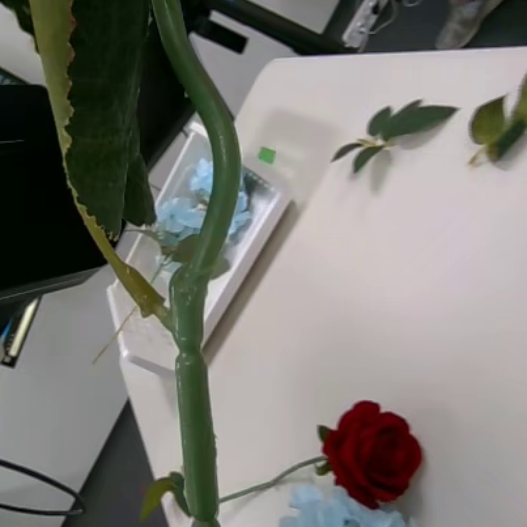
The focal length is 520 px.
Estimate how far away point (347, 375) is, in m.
0.55
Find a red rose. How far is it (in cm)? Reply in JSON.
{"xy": [369, 454], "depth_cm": 41.5}
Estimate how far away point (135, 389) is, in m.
1.04
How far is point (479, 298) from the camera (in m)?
0.45
